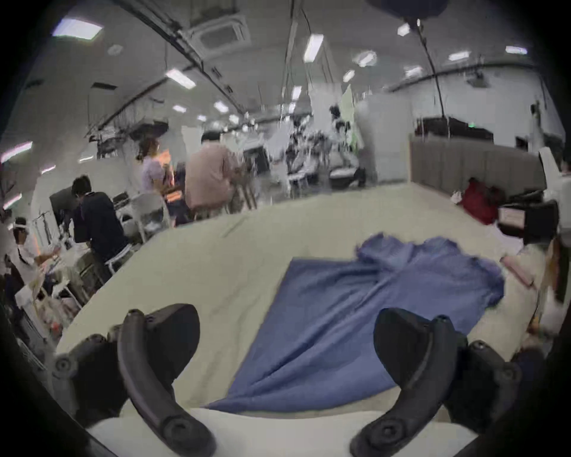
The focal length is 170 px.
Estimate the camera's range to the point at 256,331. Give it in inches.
11.6 inches
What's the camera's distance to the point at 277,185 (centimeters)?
442.0 centimeters
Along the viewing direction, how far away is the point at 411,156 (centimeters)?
95.1 centimeters
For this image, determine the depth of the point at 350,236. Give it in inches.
22.2 inches
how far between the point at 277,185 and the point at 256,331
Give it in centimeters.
434.2 centimeters
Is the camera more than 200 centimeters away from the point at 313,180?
Yes
